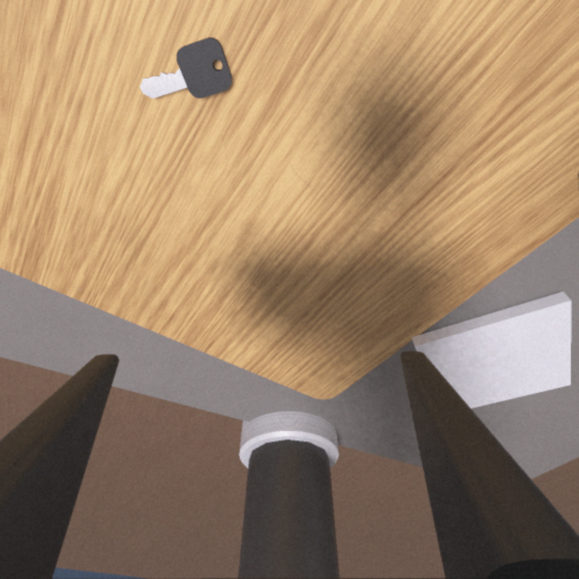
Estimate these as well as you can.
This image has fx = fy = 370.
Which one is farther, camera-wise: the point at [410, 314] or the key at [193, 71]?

point at [410, 314]

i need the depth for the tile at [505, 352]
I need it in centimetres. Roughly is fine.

25

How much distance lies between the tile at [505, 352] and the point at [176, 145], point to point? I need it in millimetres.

244

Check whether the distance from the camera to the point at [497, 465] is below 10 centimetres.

yep

